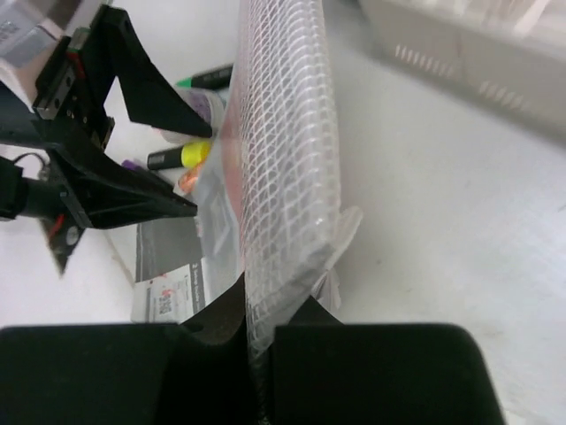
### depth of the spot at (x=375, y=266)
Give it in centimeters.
29.1 cm

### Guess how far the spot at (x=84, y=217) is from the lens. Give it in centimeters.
25.3 cm

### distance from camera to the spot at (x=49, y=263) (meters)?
0.586 m

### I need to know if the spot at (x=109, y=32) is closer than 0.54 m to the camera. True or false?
true

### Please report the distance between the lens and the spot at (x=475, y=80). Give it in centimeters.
24.8 cm

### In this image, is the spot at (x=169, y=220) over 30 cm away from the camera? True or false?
true

